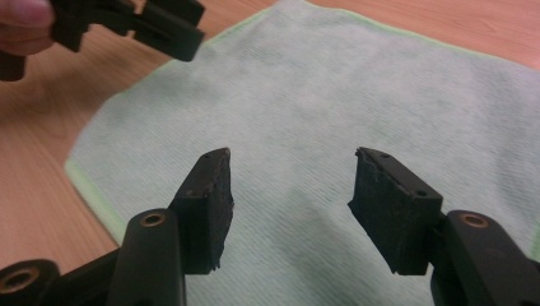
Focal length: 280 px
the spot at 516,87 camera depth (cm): 18
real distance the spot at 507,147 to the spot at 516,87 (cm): 6
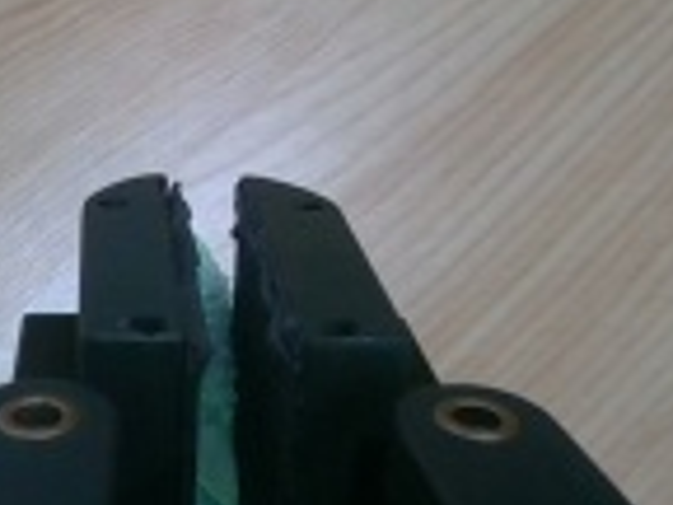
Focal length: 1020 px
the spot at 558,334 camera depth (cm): 16
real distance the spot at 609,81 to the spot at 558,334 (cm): 5
